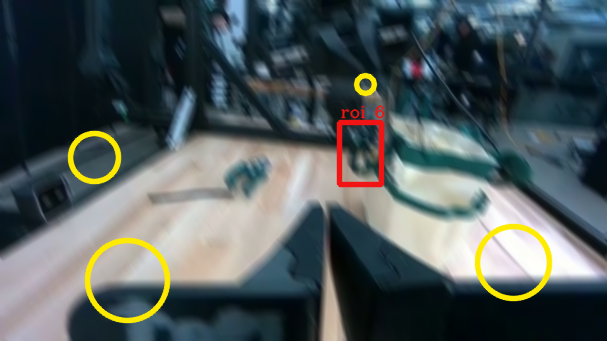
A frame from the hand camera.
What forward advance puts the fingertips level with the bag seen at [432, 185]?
16.0 cm
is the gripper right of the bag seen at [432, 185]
no
